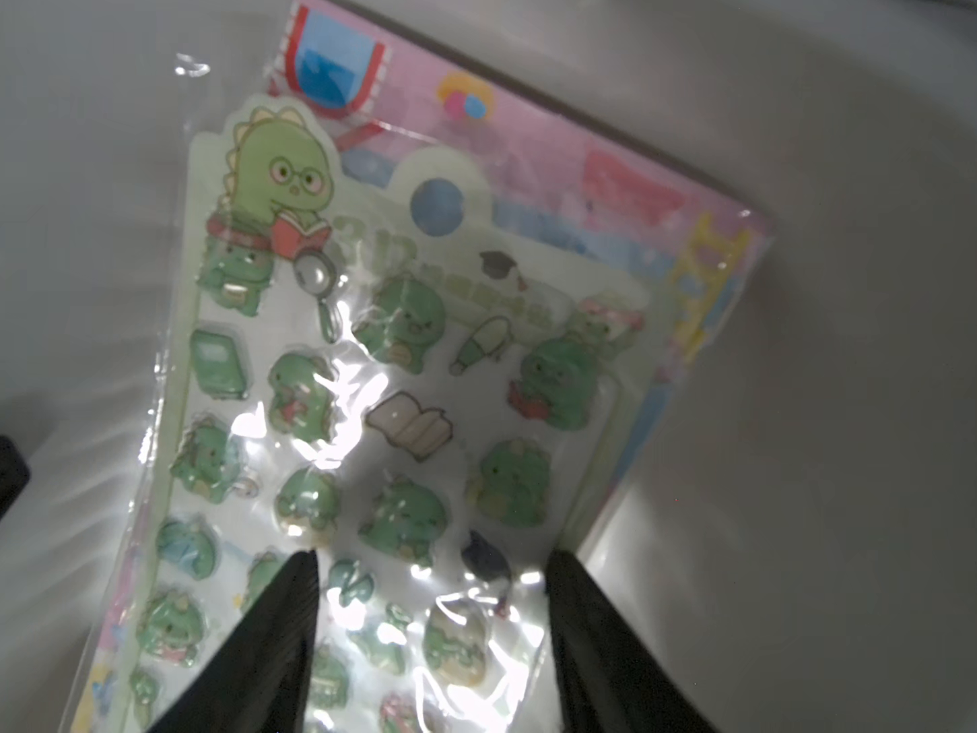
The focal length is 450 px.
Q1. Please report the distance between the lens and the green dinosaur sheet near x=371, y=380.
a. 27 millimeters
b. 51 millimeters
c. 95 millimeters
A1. c

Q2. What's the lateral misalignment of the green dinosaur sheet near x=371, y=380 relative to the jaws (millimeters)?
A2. 14 millimeters left

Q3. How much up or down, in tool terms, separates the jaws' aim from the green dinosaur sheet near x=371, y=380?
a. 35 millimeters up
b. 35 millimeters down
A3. a

